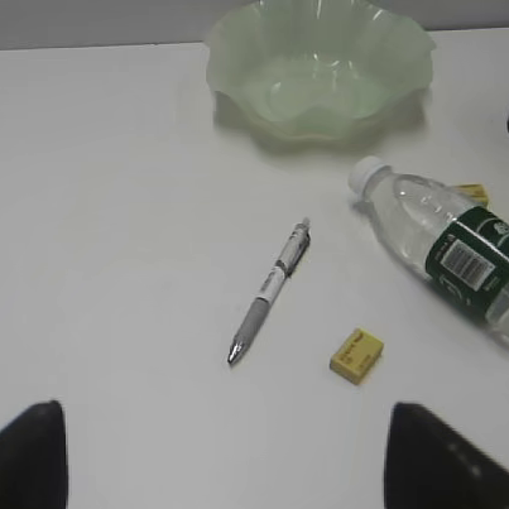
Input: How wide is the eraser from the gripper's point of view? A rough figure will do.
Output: The eraser: about 23 mm.
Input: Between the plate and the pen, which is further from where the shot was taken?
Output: The more distant is the plate.
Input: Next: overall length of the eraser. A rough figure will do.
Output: It measures roughly 35 mm.
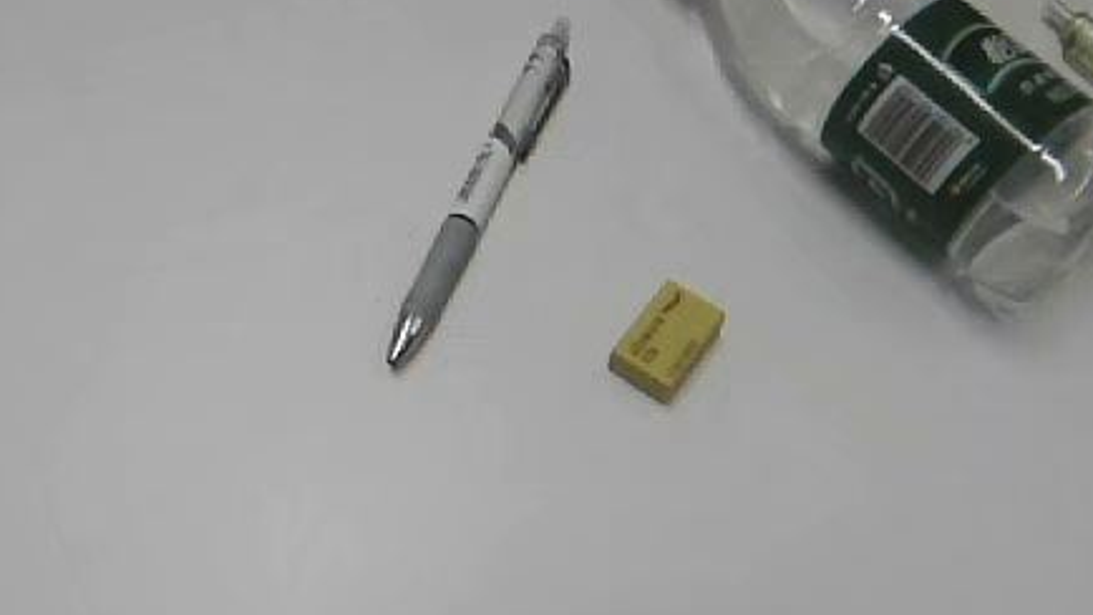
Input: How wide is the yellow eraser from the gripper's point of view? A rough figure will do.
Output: The yellow eraser: about 23 mm.
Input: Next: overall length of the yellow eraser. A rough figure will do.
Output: It measures roughly 35 mm.
